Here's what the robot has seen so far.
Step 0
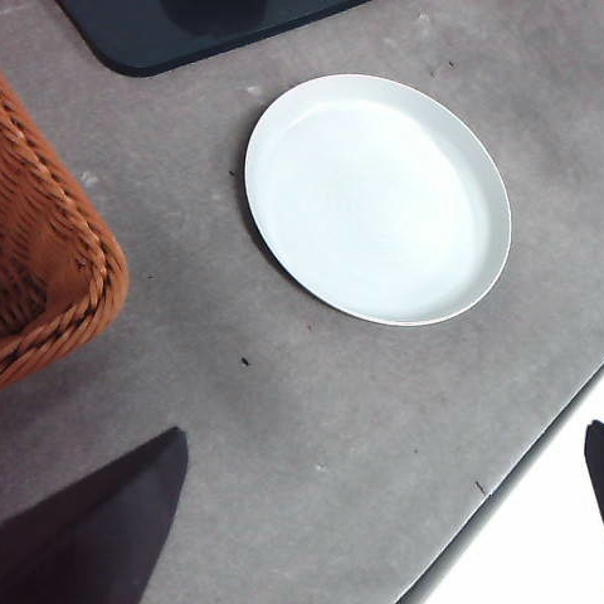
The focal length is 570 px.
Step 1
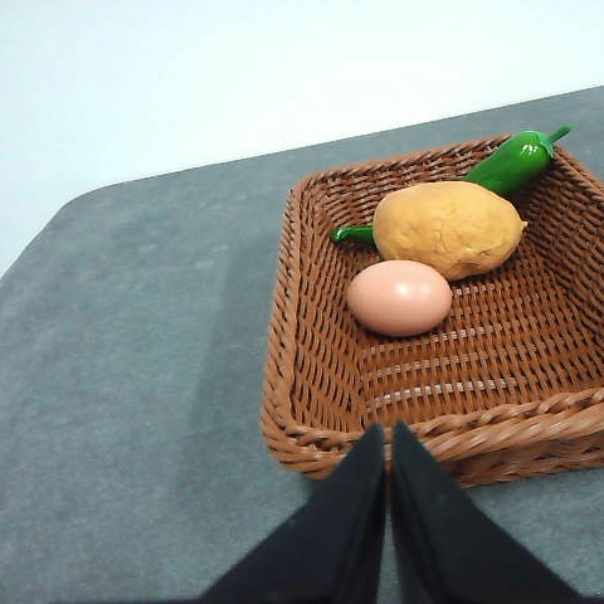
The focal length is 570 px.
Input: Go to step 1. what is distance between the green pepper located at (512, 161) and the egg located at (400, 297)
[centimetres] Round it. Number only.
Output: 14
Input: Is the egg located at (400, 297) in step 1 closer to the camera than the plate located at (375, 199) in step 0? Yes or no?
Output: Yes
